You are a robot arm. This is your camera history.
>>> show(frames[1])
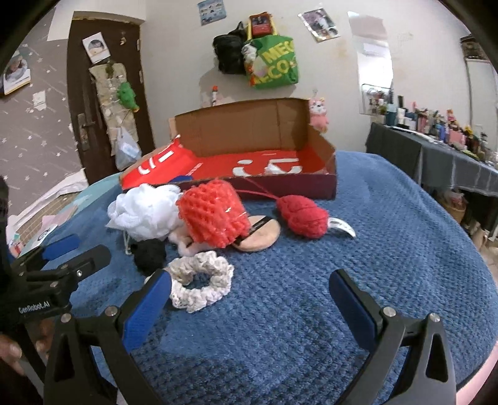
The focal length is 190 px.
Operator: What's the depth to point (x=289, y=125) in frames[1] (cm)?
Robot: Close to 42.8cm.
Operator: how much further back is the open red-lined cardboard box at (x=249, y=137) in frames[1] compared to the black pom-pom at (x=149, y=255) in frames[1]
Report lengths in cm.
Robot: The open red-lined cardboard box at (x=249, y=137) in frames[1] is farther by 30.4cm.
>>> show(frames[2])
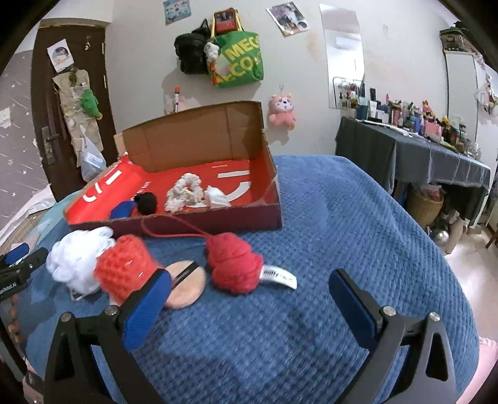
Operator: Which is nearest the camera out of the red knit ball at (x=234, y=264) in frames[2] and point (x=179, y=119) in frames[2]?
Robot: The red knit ball at (x=234, y=264) in frames[2] is closer.
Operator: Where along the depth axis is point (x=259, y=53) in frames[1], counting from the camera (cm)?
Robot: 85.6cm from the camera.
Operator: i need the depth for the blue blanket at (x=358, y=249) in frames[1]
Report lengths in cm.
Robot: That's 16.5cm.
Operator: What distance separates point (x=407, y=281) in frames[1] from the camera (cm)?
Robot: I'd estimate 11.8cm.
